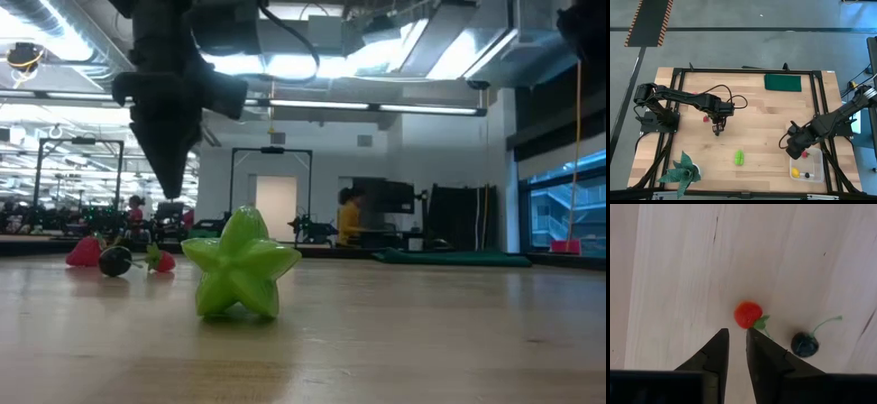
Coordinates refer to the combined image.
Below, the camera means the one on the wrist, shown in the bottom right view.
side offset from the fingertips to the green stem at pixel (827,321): Right 9.5 cm.
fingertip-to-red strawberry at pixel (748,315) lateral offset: Right 1.6 cm.
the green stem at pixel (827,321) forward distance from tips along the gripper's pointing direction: 6.3 cm.
